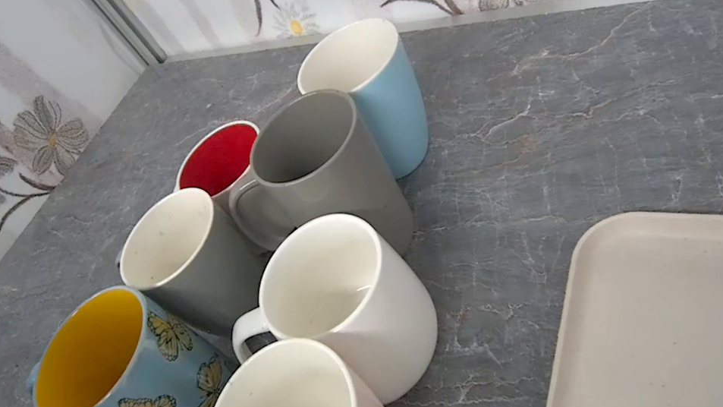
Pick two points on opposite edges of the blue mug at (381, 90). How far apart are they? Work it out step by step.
Real span ≈ 11.0 cm
Edges: (324, 38), (428, 132)
Span in pixels = √((428 − 324)² + (132 − 38)²) = 140 px
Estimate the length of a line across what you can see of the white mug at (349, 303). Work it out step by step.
Real span ≈ 11.3 cm
Edges: (261, 278), (437, 328)
Span in pixels = √((437 − 261)² + (328 − 278)²) = 183 px
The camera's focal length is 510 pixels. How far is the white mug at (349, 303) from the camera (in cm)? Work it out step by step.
Depth = focal length × real span ÷ span in pixels = 510 × 11.3 ÷ 183 = 31.5 cm
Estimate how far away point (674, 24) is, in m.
0.396
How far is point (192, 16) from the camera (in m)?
0.770
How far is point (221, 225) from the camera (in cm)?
36.2
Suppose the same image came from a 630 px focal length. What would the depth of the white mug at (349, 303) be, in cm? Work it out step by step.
Depth = focal length × real span ÷ span in pixels = 630 × 11.3 ÷ 183 = 38.9 cm
